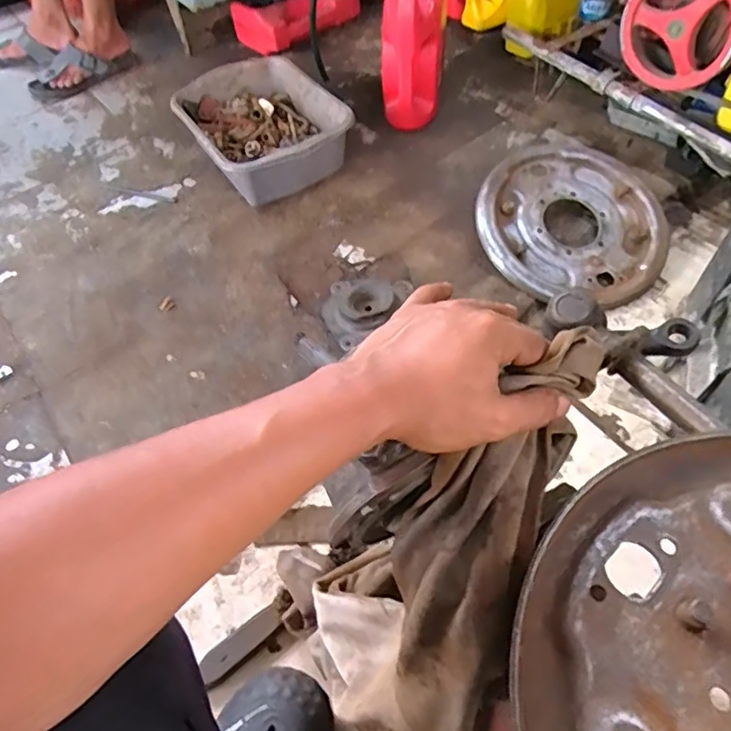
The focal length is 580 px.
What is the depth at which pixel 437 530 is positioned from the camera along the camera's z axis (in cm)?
38.2

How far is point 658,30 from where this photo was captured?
2.828ft

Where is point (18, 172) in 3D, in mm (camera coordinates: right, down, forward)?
(-671, -372, 1058)

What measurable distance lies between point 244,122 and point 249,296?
373 millimetres

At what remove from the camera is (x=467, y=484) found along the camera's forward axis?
0.364 metres

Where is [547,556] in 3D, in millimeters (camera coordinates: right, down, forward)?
(104, 109, 350)

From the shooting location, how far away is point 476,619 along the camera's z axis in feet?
1.199

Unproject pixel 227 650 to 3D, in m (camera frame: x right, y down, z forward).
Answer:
(-0.149, 0.303, 0.638)

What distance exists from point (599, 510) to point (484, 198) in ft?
2.123

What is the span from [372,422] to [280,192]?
801 mm

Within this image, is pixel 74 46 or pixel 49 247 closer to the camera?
pixel 49 247

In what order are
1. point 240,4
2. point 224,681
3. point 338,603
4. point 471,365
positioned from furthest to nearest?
1. point 240,4
2. point 224,681
3. point 338,603
4. point 471,365

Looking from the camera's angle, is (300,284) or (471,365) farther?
(300,284)

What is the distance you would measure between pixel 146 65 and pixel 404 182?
729mm

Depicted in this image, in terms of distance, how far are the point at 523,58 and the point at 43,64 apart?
103.4cm

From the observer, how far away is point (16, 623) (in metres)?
0.212

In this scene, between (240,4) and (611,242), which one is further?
(240,4)

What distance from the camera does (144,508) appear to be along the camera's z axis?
24.3 cm

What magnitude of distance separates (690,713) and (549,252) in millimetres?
704

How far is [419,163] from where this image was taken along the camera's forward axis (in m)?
1.068

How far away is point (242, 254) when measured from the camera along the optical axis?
98.3 centimetres

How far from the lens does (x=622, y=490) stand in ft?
1.213

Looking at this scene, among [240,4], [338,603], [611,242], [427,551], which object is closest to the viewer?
[427,551]
